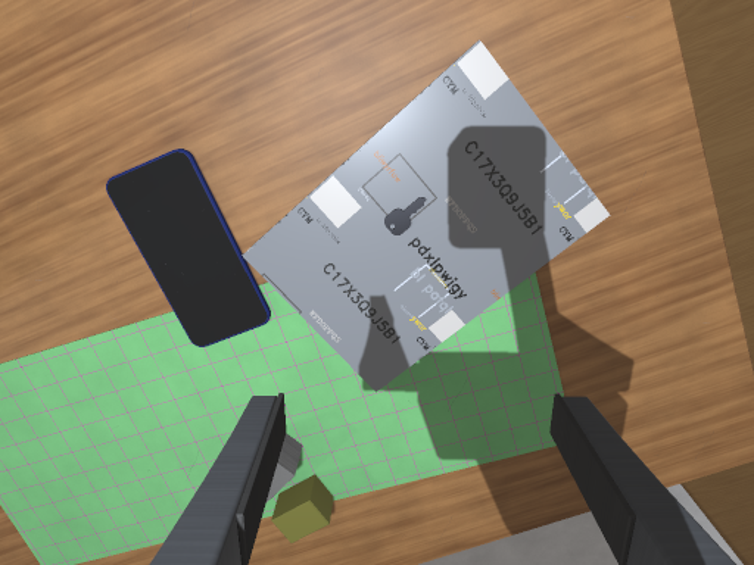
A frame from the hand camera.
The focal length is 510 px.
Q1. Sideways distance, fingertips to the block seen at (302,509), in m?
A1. Something like 0.080 meters to the left.

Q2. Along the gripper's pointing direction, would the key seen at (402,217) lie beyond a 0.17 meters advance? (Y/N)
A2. Y

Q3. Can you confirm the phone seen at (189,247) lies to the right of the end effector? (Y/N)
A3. N

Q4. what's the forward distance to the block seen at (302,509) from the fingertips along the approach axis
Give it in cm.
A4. Estimated 26.4 centimeters.

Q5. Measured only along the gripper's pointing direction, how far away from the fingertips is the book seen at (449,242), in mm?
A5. Roughly 277 millimeters ahead of the tips.

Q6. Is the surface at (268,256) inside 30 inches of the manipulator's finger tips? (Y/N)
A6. Y

